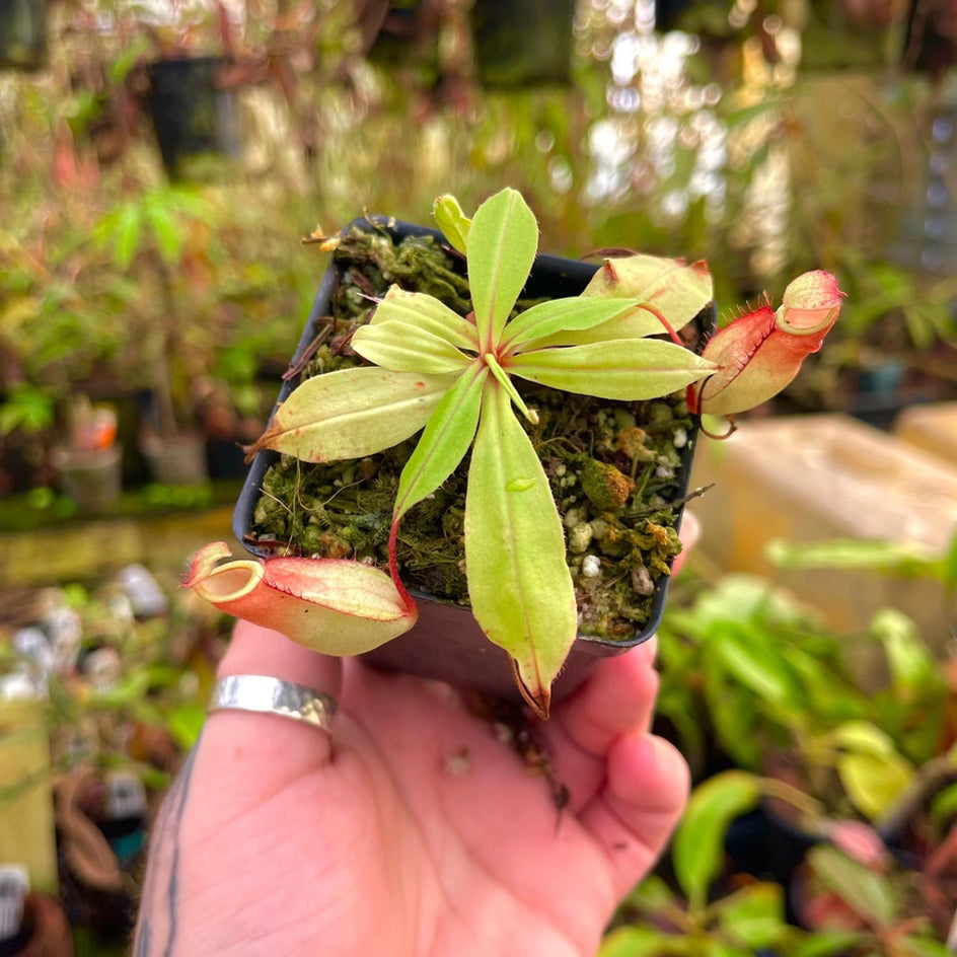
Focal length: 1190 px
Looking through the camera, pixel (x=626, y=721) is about 28.6 cm away.
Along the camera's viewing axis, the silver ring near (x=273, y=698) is 25.4 cm out.
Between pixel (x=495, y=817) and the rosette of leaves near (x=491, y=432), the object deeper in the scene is pixel (x=495, y=817).
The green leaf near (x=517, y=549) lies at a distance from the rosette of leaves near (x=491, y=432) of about 2.2 cm.
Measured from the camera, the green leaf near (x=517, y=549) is 19.2 cm away.
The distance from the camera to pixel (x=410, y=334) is 20.1 cm.
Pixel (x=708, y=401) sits 21.5 cm from the camera.
